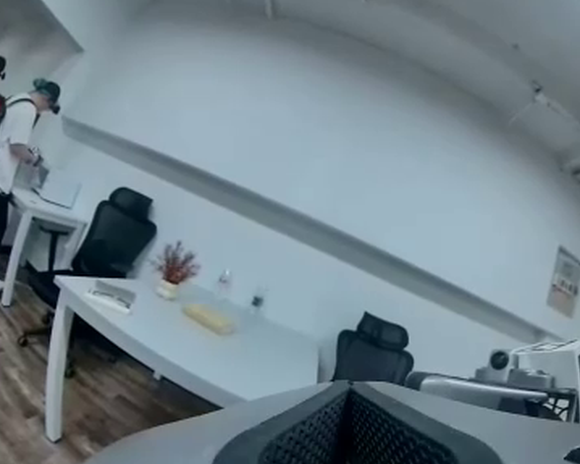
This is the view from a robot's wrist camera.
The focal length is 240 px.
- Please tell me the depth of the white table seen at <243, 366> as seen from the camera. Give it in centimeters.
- Roughly 76.6 centimeters.
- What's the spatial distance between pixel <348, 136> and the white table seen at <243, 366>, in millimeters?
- Roughly 1497 millimeters.
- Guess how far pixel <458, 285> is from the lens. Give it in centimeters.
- Roughly 132.4 centimeters.
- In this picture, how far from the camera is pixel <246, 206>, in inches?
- Roughly 68.5 inches.
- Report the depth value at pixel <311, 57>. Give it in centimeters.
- Roughly 178.6 centimeters.
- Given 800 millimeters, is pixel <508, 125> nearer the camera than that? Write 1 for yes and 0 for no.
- 0
